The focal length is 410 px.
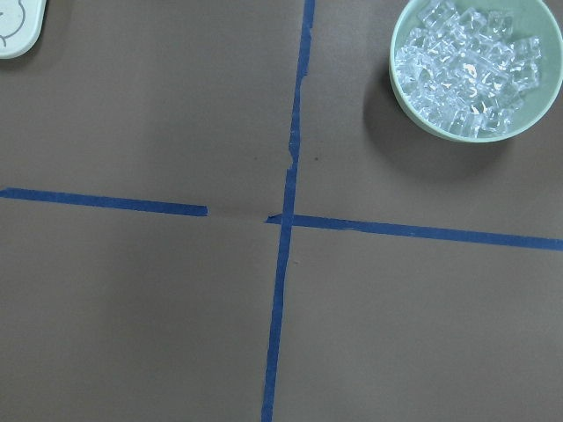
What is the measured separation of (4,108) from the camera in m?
0.371

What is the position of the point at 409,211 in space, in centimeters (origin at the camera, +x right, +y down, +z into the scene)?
(11.4, 0.2, 36.4)

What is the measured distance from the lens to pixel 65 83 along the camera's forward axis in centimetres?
37.2

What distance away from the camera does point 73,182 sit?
367mm

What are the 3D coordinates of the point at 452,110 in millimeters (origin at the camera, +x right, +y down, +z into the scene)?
(140, -82, 334)

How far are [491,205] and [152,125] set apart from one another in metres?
0.313

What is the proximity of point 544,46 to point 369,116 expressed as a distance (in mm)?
147

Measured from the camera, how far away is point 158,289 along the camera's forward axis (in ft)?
1.189

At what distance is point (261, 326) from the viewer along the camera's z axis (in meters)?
0.360

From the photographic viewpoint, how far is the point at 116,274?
0.363 m

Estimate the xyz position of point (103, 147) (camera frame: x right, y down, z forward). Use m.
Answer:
(-0.162, -0.057, 0.369)

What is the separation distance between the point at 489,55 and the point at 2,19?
1.424 feet

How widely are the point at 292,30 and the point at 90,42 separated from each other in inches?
7.34

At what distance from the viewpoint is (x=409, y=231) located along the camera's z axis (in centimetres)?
36.3

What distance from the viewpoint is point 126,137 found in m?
0.369

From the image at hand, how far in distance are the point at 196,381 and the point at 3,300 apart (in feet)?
0.617

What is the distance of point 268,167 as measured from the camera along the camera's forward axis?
36.7 cm

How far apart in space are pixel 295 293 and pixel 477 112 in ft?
0.705
